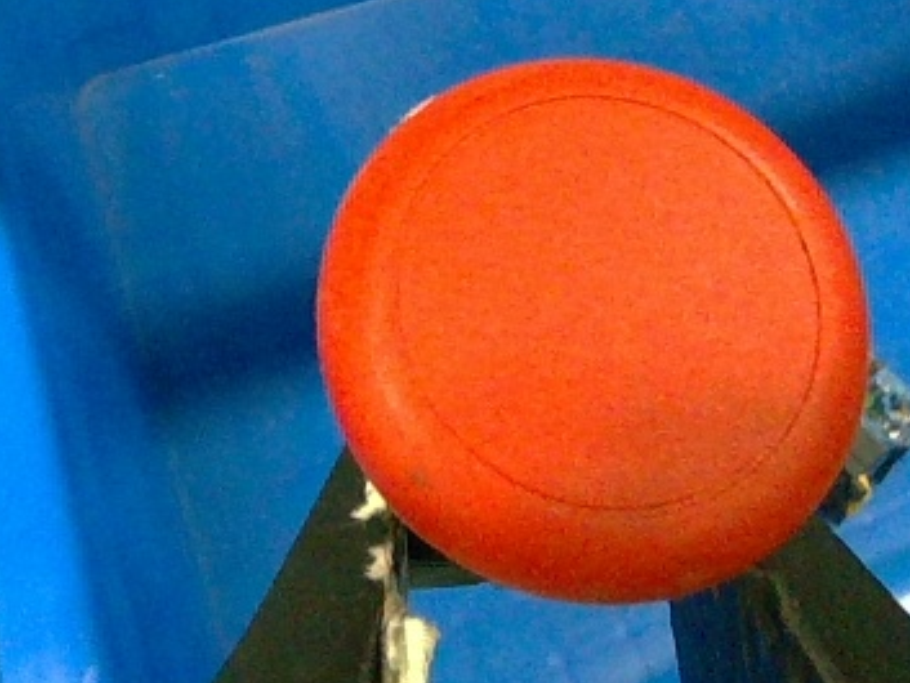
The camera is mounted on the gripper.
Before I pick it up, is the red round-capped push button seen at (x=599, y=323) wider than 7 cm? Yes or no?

No.

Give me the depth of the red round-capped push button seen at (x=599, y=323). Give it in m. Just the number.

0.064

